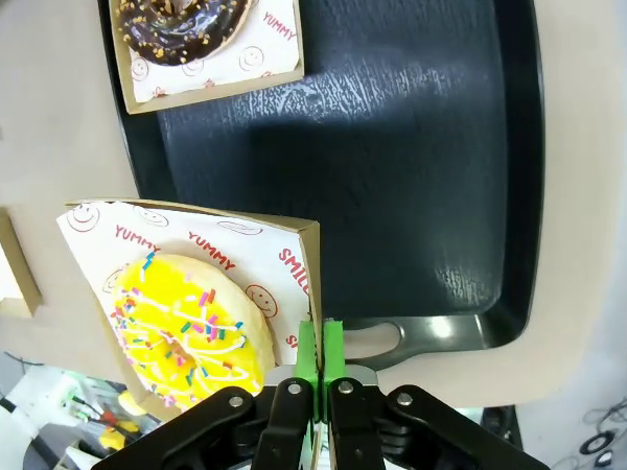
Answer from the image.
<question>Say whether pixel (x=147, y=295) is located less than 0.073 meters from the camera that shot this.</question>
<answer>No.</answer>
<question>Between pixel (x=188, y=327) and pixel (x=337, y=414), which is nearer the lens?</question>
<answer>Pixel (x=337, y=414).</answer>
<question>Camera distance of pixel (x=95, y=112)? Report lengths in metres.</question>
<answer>Around 0.282 meters.</answer>
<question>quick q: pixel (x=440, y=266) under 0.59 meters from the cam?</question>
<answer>Yes.</answer>
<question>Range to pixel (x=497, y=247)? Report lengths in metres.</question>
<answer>Around 0.261 meters.</answer>
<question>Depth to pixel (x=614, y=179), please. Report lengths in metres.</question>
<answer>Around 0.220 meters.</answer>
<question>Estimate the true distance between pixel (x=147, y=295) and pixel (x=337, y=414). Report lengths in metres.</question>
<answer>Around 0.104 meters.</answer>
